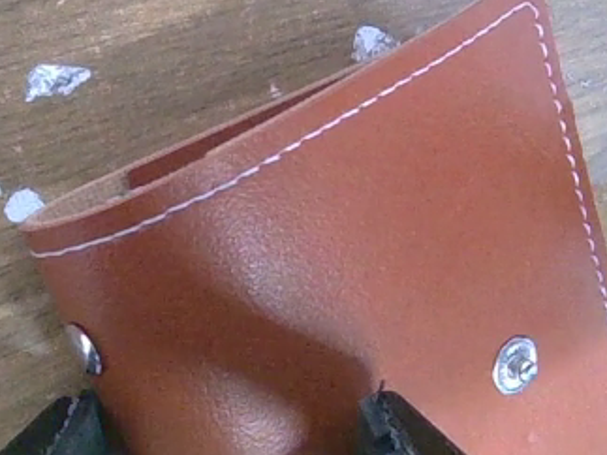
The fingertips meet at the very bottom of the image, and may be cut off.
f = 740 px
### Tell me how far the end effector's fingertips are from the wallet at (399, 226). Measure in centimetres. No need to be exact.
4 centimetres

